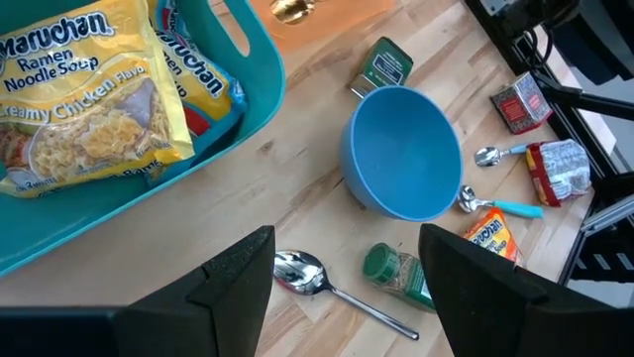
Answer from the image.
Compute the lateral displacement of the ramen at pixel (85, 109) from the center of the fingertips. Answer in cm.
17.6cm to the left
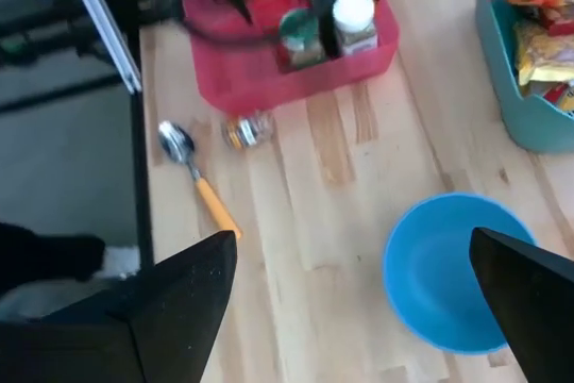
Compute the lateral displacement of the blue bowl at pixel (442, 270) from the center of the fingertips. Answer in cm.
11.6cm to the right
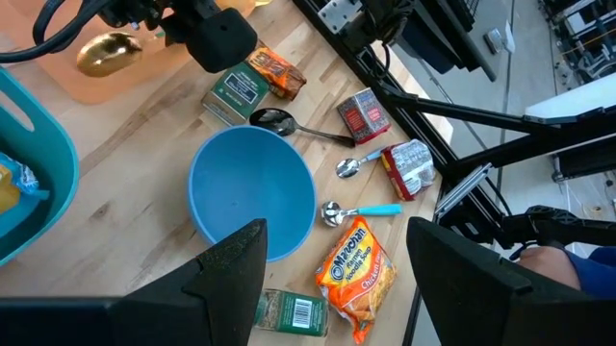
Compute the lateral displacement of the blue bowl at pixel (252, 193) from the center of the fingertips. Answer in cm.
8.4cm to the left
